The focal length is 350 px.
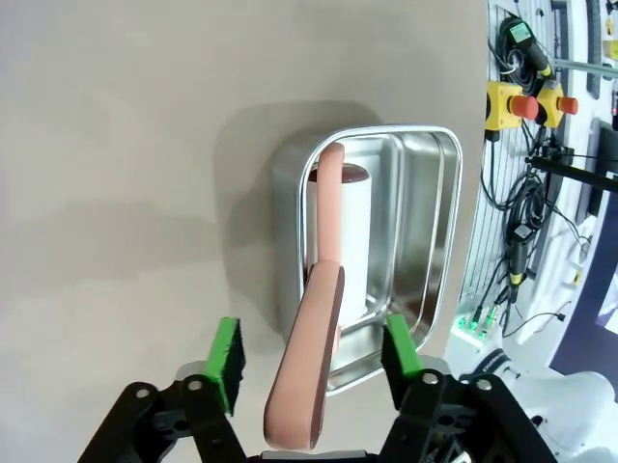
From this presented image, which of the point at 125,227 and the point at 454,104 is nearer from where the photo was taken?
the point at 125,227

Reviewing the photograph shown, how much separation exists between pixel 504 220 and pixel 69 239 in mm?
753

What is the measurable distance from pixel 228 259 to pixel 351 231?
8.2 cm

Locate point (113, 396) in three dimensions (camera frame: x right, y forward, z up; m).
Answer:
(-0.142, 0.210, -0.117)

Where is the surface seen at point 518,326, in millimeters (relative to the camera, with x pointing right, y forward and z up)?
(625, 891, -267)

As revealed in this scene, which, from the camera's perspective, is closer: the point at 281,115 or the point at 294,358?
the point at 294,358

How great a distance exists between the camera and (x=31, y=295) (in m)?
0.161

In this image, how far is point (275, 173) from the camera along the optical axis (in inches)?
8.41

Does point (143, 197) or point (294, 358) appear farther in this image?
point (143, 197)

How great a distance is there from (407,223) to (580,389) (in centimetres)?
49.5

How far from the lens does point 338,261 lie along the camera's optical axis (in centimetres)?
18.3

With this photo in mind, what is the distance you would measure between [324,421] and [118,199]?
30.8cm

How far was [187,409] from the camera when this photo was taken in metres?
0.087

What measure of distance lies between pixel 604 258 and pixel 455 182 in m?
0.814

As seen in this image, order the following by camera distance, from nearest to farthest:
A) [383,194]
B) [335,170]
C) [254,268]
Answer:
[335,170] < [254,268] < [383,194]

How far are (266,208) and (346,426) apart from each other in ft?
0.973

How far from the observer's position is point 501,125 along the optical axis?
480 millimetres

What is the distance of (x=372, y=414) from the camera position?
0.393m

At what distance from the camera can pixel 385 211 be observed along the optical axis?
10.86 inches

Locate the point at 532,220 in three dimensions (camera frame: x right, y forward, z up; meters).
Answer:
(0.535, 0.717, 0.039)

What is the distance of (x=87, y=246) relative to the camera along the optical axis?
0.173 meters

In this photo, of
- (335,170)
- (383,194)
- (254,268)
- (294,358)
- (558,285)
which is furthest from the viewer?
(558,285)

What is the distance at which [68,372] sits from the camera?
186 millimetres
